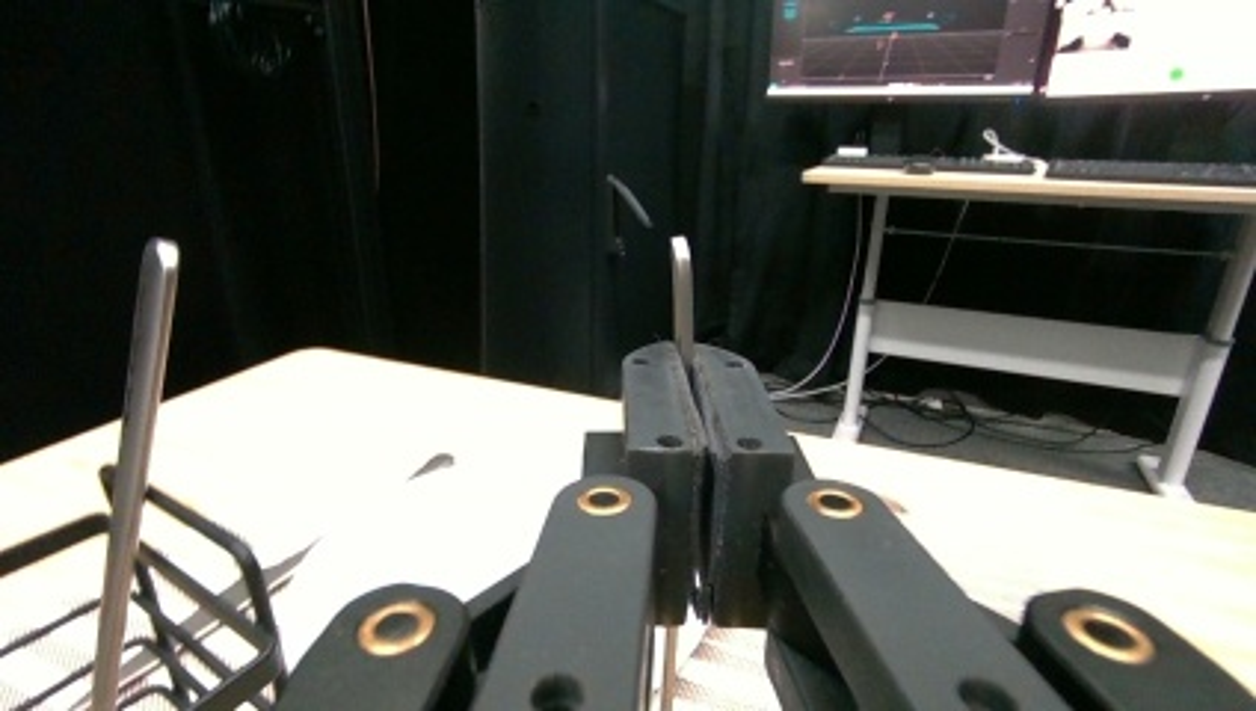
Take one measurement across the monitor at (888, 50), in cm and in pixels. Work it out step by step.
Physical size ≈ 59.0 cm
Edges: (771, 50), (1041, 50)
Apparent size = 1041 - 771 = 270 px
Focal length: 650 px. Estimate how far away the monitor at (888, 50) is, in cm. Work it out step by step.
Distance = focal length × physical size / apparent size = 650 × 59.0 / 270 = 142.0 cm
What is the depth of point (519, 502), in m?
0.382
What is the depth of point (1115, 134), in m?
1.517
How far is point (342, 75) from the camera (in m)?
1.307
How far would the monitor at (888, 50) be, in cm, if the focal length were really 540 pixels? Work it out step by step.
Distance = focal length × physical size / apparent size = 540 × 59.0 / 270 = 118.0 cm
